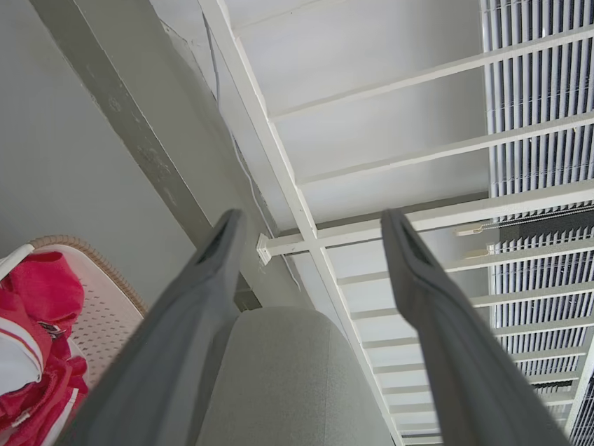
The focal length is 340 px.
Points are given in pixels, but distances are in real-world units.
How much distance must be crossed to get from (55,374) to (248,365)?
0.33 metres

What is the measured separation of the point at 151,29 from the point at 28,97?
0.32 m

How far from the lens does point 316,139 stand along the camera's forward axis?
1062 millimetres

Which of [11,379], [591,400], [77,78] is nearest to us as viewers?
[11,379]

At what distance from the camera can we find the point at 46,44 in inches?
21.34

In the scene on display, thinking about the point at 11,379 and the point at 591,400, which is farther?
the point at 591,400

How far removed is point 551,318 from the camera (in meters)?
1.12

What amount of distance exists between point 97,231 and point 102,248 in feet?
0.10

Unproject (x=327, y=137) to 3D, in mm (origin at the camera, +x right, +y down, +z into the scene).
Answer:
(94, -267, 1056)

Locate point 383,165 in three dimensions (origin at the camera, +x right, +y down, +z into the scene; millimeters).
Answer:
(208, -139, 820)

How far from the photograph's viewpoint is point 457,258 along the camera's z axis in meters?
1.09

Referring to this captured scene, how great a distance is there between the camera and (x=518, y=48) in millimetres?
622

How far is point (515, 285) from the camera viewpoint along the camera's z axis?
42.37 inches

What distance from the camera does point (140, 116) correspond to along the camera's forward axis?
639 mm

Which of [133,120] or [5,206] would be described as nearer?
[5,206]

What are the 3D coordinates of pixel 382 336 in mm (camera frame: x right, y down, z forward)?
(319, 424, 1311)

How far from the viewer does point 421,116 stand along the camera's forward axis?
979 mm

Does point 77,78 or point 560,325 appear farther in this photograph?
point 560,325

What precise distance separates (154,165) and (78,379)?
404 millimetres

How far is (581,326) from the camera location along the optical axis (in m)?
1.07

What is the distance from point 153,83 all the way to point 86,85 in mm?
128

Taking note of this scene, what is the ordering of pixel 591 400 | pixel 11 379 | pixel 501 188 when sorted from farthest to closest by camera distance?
1. pixel 591 400
2. pixel 501 188
3. pixel 11 379

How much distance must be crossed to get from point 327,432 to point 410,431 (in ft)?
4.74
